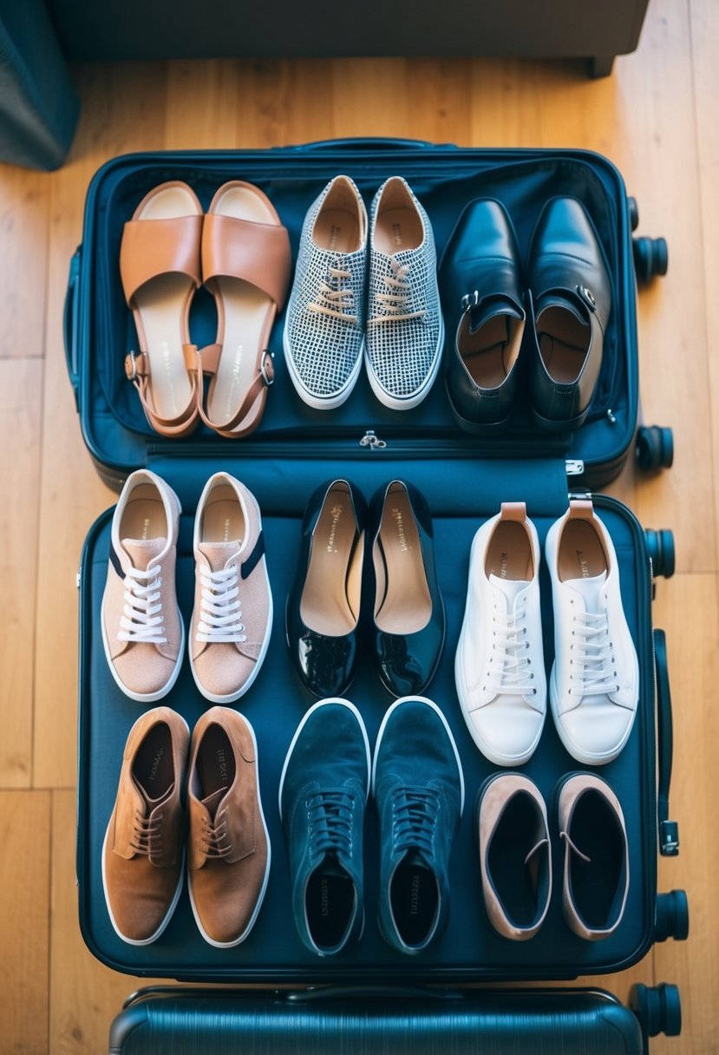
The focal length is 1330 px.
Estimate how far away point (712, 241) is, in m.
1.686
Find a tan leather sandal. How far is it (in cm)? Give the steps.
Position in the image: (241, 305)
Edges: (231, 438), (248, 185)
Size in the image = √((248 − 231)² + (438 − 185)²) = 254 px
Actual size ≈ 28.9 cm
Depth = focal length × actual size ÷ size in the image = 1330 × 28.9 ÷ 254 = 151.3 cm
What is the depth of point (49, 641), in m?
1.627
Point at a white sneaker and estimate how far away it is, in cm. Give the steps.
Position in the image: (590, 640)
Edges: (577, 501), (600, 765)
Size in the image = √((600 − 577)² + (765 − 501)²) = 265 px
Actual size ≈ 28.4 cm
Depth = focal length × actual size ÷ size in the image = 1330 × 28.4 ÷ 265 = 142.5 cm
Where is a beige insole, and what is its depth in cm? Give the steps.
Position in the image: (239, 317)
Edges: (226, 421), (248, 186)
Size in the image = √((248 − 226)² + (421 − 186)²) = 236 px
Actual size ≈ 26.9 cm
Depth = focal length × actual size ÷ size in the image = 1330 × 26.9 ÷ 236 = 151.6 cm
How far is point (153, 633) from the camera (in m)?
1.425
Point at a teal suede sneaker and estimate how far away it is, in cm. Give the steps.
Position in the image: (416, 821)
Edges: (412, 953), (419, 697)
Size in the image = √((419 − 412)² + (953 − 697)²) = 256 px
Actual size ≈ 26.8 cm
Depth = focal length × actual size ÷ size in the image = 1330 × 26.8 ÷ 256 = 139.2 cm
